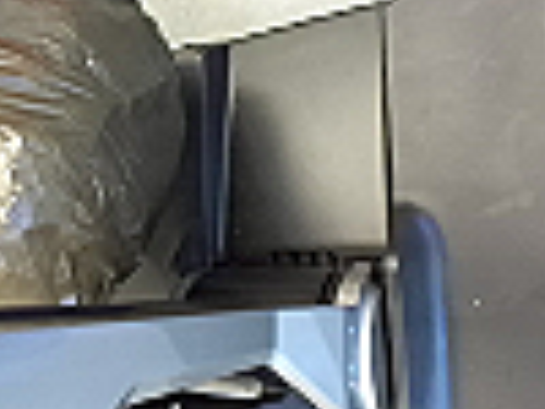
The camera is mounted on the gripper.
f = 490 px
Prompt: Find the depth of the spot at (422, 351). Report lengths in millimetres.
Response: Around 368 millimetres

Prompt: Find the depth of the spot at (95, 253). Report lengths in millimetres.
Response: Around 329 millimetres

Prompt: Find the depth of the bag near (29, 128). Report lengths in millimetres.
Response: Around 295 millimetres

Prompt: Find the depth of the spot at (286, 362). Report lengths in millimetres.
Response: Around 290 millimetres

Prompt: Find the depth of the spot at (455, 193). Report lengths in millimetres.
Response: Around 385 millimetres

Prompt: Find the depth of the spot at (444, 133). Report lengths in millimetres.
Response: Around 393 millimetres

